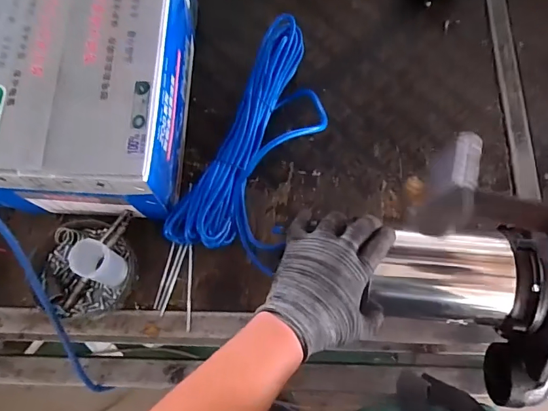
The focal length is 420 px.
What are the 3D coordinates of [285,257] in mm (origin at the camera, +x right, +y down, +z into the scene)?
(13, 58, 474)

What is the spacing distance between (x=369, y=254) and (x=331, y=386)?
0.27 meters

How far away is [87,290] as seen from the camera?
59.9 cm

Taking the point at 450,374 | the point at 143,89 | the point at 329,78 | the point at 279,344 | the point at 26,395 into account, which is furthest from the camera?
the point at 26,395

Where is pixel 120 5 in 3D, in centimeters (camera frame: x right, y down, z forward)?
(-19.6, -25.6, 54.2)

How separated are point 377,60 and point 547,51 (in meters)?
0.30

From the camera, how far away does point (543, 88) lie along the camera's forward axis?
710 millimetres

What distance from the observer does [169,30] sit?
56.9 centimetres

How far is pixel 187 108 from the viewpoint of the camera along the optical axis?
0.68 m

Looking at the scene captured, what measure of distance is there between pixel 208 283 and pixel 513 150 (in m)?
0.52

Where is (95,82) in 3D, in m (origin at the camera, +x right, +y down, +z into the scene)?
(-0.214, -0.148, 0.508)

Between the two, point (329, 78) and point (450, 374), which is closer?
point (450, 374)

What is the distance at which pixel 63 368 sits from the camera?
23.13 inches

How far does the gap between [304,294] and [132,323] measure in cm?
28.8

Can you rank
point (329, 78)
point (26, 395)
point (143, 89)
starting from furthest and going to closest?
point (26, 395) → point (329, 78) → point (143, 89)

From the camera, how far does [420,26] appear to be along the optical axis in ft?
2.45

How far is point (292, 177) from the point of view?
0.66m

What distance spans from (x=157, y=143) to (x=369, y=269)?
0.976ft

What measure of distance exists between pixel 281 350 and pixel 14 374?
1.439ft

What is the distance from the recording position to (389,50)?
0.73 meters

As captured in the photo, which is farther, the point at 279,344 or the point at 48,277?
the point at 48,277

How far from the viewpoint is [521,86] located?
708 mm

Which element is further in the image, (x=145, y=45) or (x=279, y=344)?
(x=145, y=45)
